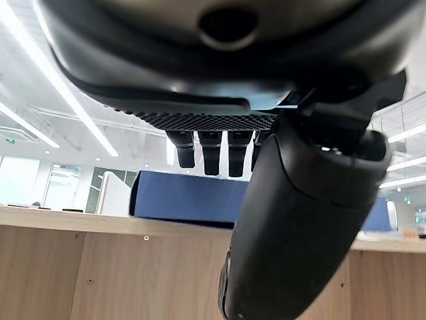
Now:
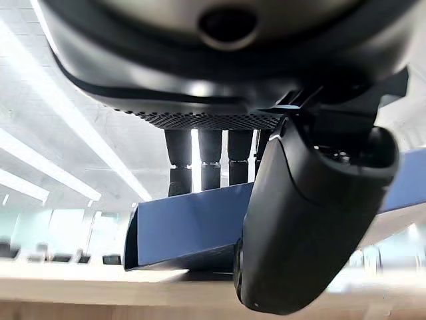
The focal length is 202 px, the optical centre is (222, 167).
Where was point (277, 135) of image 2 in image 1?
on the gripper
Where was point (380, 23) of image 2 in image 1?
on the gripper
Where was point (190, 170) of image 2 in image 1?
hidden
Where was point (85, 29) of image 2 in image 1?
on the gripper
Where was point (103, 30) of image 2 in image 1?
on the gripper
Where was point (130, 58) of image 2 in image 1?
on the gripper
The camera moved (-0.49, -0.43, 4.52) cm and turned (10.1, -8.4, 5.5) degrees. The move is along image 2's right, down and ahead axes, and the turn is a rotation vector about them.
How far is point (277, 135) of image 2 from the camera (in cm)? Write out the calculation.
In image 1: it moves with the camera, so can't triangulate
Estimated depth ≈ 6.0 cm
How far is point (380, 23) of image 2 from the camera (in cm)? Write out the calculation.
In image 1: it moves with the camera, so can't triangulate
Estimated depth ≈ 4.1 cm
